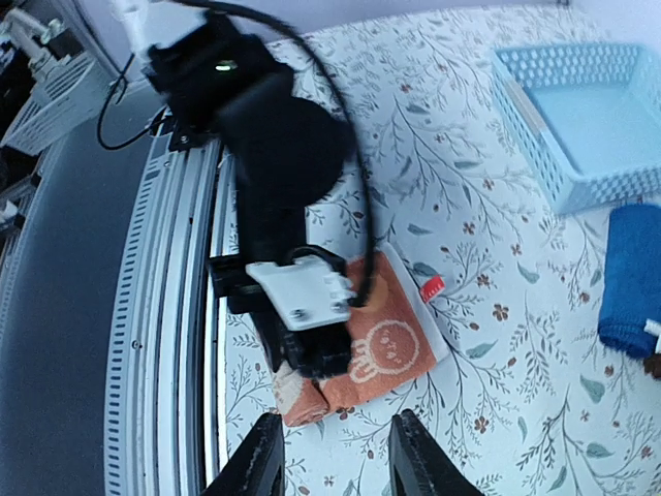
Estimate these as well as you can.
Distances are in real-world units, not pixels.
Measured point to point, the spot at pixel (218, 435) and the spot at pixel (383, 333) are 20.6 centimetres apart.
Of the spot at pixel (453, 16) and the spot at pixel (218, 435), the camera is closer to the spot at pixel (218, 435).
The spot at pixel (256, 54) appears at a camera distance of 21.8 centimetres.
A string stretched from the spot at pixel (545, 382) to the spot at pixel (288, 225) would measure 26.2 centimetres.
